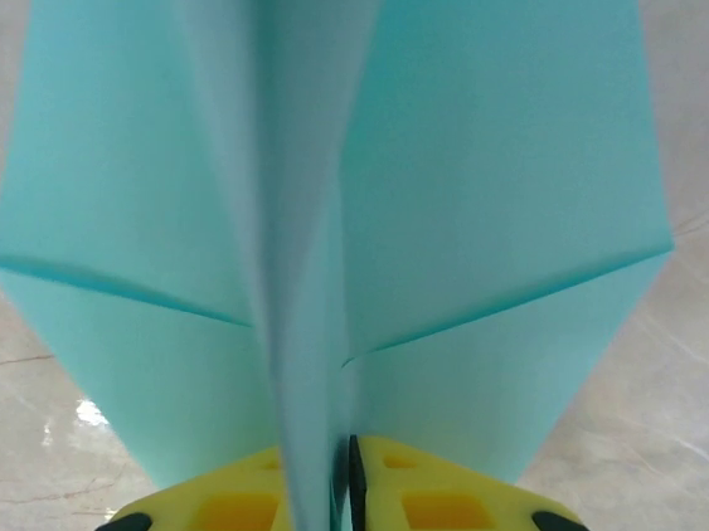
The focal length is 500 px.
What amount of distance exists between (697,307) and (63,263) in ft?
0.342

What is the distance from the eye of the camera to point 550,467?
0.096 m

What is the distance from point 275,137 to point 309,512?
0.055m

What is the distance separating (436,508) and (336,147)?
53 millimetres

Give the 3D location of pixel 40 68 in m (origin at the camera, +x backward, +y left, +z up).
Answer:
(-0.067, 0.044, 0.028)

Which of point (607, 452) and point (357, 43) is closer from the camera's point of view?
point (357, 43)

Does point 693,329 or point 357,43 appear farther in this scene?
point 693,329

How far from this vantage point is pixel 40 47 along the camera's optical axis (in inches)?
2.60

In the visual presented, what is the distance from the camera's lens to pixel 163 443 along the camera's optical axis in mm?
90

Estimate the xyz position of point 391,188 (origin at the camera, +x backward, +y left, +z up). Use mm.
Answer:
(-74, -5, 11)

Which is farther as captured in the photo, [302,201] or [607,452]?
[607,452]

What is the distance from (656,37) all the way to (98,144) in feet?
0.261

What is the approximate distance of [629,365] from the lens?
0.291 feet

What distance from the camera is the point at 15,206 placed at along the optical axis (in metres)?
0.074

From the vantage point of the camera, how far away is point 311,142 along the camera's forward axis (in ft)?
0.232

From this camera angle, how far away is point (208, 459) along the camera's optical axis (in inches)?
3.58

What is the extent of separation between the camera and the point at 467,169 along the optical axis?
0.240 ft

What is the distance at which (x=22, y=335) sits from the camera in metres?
0.082

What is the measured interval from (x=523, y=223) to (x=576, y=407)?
0.127ft

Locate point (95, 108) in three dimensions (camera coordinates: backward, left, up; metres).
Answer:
(-0.068, 0.037, 0.022)
